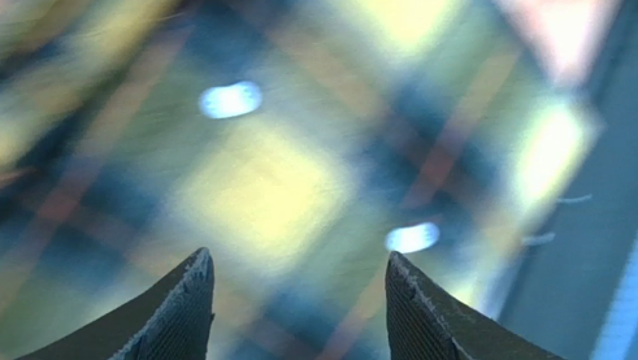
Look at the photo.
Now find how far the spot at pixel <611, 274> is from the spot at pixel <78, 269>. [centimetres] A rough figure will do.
38cm

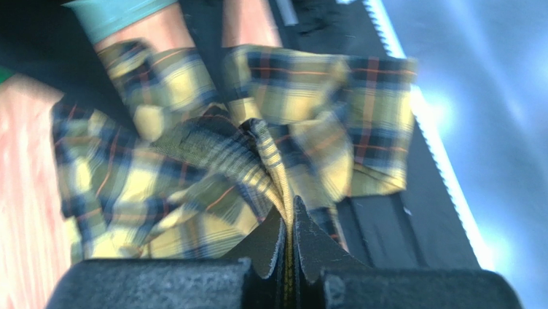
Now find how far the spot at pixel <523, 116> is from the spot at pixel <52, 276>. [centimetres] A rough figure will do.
71cm

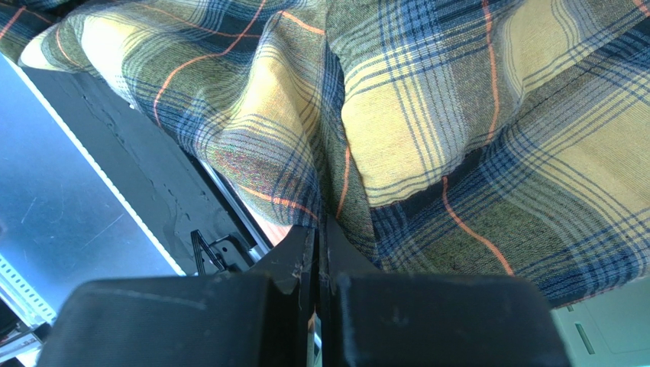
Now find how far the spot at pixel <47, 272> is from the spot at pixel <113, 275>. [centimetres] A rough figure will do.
14cm

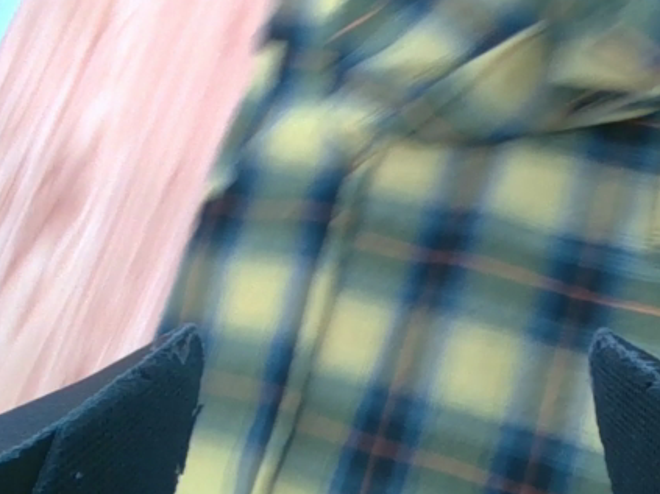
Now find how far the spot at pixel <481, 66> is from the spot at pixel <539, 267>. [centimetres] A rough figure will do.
14cm

